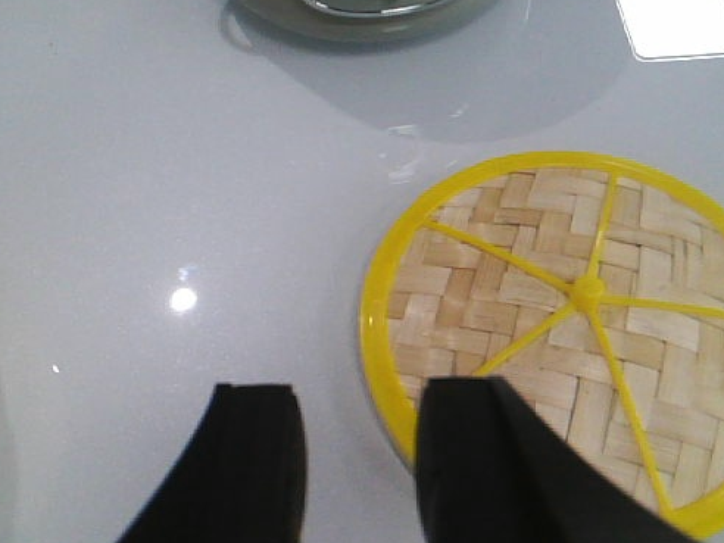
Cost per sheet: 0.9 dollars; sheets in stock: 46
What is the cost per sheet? 0.9 dollars
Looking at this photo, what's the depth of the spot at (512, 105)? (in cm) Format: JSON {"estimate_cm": 47.7}
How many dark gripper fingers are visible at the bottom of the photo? Two
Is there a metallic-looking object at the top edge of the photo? Yes
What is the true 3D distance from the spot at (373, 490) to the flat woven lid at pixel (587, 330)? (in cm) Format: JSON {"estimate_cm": 12.9}
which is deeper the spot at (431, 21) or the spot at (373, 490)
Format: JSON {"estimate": "spot at (431, 21)"}
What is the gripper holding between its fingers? Nothing
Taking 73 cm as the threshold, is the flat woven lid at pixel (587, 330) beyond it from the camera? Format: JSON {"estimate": false}
